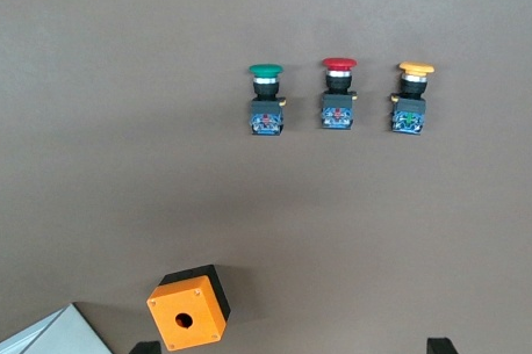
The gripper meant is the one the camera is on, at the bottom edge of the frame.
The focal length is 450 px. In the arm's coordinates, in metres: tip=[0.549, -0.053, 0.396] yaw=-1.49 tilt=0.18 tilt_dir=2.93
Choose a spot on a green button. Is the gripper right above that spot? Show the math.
Green button: at (265, 95)
Going straight down, the gripper lands at: (328, 140)
Error right in the picture ≈ -0.069 m
Error up in the picture ≈ 0.058 m
Picture right, in the arm's axes = (cos(yaw), sin(yaw)) = (cos(-1.49), sin(-1.49)) = (0.081, -0.997)
Picture up, in the arm's axes = (-sin(yaw), cos(yaw)) = (0.997, 0.081)
Move = error right × picture right + error up × picture up = -0.069 × (0.081, -0.997) + 0.058 × (0.997, 0.081) = (0.052, 0.073) m
Goal = tip + move = (0.549, -0.053) + (0.052, 0.073) = (0.601, 0.020) m
Length of the move = √(0.052² + 0.073²) = 0.090 m
Lined up (within 0.02 m)? 0.090 ≥ 0.02, so no
